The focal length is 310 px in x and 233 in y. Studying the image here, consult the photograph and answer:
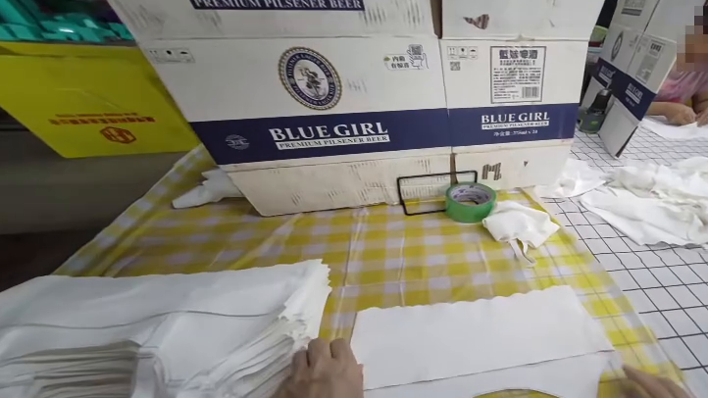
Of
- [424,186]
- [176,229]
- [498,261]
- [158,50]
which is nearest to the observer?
[498,261]

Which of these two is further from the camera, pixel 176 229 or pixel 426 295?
pixel 176 229

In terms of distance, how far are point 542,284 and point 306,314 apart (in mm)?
315

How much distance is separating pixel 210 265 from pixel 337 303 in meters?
0.22

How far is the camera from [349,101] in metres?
0.53

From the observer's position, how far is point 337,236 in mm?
596

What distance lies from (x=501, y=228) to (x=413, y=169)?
213mm

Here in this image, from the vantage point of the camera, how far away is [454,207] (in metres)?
0.56

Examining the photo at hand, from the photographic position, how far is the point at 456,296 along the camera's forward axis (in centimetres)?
41.2

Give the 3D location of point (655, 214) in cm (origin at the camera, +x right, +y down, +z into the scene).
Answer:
(55.3, 2.8, 43.7)

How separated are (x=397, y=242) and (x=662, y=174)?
1.902ft

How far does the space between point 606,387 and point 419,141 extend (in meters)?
0.54

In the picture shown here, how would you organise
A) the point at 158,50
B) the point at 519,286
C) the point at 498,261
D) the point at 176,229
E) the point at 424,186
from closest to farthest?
1. the point at 519,286
2. the point at 498,261
3. the point at 158,50
4. the point at 424,186
5. the point at 176,229

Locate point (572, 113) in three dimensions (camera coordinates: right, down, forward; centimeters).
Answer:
(37.5, -21.7, 49.0)

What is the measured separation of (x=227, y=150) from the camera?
59.6 cm

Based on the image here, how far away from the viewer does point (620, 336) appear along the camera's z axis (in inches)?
11.19

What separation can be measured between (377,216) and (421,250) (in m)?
0.15

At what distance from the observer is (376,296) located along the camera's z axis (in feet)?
1.47

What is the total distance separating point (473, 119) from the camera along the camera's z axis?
52.1 cm

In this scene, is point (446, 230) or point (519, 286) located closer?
point (519, 286)

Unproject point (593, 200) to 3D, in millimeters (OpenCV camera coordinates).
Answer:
(479, -7, 532)

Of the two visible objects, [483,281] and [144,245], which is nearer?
[483,281]

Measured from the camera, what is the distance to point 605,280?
0.36 metres
